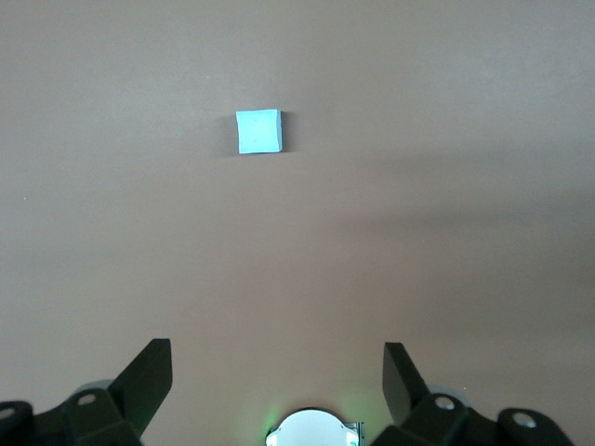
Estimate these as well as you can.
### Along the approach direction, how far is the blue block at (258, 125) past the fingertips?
approx. 37.1 centimetres

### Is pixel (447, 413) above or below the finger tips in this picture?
below

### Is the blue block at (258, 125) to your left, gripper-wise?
yes

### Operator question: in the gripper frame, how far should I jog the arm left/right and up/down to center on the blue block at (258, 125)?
5.0 centimetres left, 17.6 centimetres up

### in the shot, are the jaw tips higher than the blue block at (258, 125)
no

